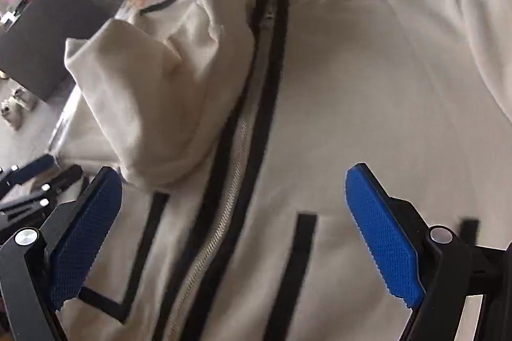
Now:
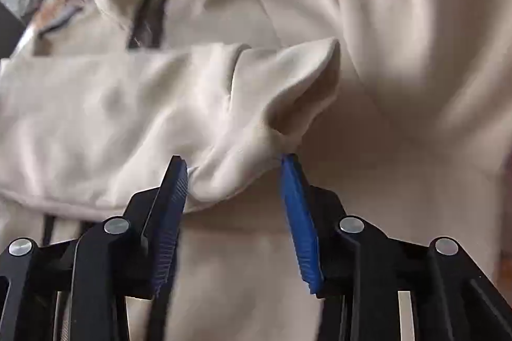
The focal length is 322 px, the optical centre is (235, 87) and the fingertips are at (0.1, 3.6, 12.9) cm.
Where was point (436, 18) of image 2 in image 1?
out of view
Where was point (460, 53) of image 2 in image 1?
out of view
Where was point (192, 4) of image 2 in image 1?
out of view
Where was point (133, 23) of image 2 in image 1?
[253, 9]
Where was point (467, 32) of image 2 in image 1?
out of view
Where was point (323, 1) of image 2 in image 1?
[446, 5]
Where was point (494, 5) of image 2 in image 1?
out of view
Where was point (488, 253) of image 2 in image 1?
out of view
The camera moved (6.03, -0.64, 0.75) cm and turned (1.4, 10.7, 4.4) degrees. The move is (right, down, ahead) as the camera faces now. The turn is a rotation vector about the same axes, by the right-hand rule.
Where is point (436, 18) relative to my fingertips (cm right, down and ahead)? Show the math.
Same point in image 1: out of view, so can't triangulate
Depth ≈ 17.2 cm
Right of the camera ≈ 12.7 cm
Down from the camera ≈ -4.4 cm
From the fingertips = (right, down, depth) - fingertips = (12.7, -4.4, 17.2) - (0.1, 3.6, 12.9) = (12.6, -8.0, 4.3) cm
Between the fingers? no
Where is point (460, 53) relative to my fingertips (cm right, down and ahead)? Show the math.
Same point in image 1: out of view, so can't triangulate
Depth ≈ 16.5 cm
Right of the camera ≈ 14.1 cm
Down from the camera ≈ -2.1 cm
From the fingertips = (right, down, depth) - fingertips = (14.1, -2.1, 16.5) - (0.1, 3.6, 12.9) = (14.0, -5.7, 3.6) cm
Between the fingers? no
